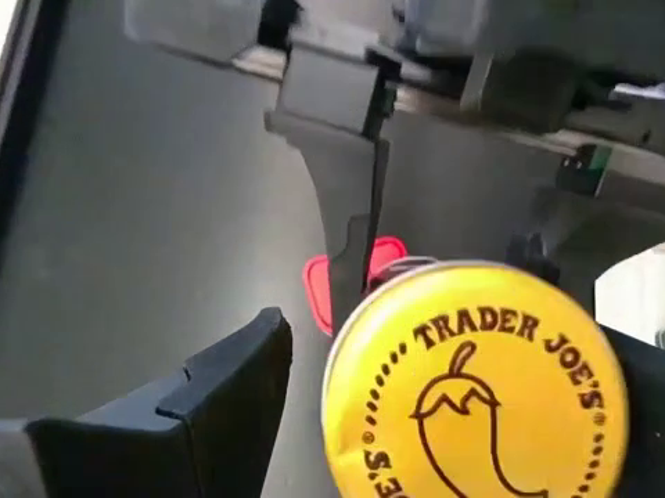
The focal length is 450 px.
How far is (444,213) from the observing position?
0.369 meters

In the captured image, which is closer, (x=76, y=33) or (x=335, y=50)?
(x=335, y=50)

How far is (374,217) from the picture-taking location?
11.9 cm

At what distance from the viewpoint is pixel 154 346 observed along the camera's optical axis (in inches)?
13.78

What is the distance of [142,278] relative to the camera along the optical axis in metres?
0.362

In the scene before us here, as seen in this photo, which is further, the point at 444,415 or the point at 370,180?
the point at 370,180

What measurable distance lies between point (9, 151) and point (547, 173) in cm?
44.8

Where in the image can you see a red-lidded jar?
(385, 260)

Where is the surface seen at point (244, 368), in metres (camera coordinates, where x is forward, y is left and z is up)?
(0.076, 0.014, -0.020)

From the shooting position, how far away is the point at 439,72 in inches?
4.26

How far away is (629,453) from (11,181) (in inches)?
17.46

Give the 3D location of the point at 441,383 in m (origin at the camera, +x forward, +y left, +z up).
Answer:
(0.067, -0.017, -0.021)

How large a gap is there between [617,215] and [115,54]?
1.398 ft

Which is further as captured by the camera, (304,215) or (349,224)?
(304,215)

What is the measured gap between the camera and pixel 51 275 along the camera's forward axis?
14.30 inches

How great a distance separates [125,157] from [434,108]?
33.7 centimetres

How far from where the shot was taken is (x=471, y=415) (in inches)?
2.64

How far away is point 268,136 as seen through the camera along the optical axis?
1.268ft
